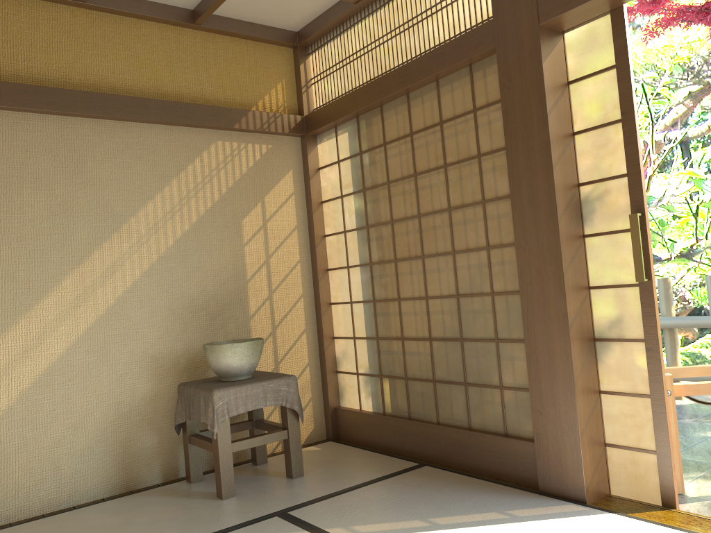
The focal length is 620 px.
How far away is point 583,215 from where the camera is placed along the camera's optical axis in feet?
9.75

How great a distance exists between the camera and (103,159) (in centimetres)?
371

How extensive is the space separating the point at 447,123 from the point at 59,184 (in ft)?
7.40

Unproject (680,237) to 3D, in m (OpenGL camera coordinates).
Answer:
(4.20, 0.38, -7.95)

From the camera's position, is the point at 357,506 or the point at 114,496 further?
the point at 114,496

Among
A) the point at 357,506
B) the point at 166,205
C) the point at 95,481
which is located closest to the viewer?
the point at 357,506

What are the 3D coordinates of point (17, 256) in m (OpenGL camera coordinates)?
(-1.86, 0.06, -3.39)

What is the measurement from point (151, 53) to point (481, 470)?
10.6ft

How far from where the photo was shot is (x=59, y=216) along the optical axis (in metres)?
3.53

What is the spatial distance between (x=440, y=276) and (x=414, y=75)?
118 centimetres

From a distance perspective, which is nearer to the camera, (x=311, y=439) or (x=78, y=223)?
(x=78, y=223)

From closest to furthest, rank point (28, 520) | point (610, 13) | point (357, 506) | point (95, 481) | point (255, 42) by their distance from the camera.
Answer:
point (610, 13) < point (357, 506) < point (28, 520) < point (95, 481) < point (255, 42)

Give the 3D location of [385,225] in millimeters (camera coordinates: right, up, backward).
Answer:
(195, 263, -3983)

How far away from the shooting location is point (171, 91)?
400 cm

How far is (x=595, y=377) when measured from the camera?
293 cm

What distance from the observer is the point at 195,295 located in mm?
3980

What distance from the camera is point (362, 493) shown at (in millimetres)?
3202

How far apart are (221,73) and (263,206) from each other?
37.4 inches

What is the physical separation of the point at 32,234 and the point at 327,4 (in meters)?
2.37

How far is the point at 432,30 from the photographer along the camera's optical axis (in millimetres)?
3554

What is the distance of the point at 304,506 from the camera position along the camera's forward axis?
308 centimetres

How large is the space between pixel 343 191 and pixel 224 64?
1193mm

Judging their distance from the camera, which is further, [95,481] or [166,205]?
[166,205]
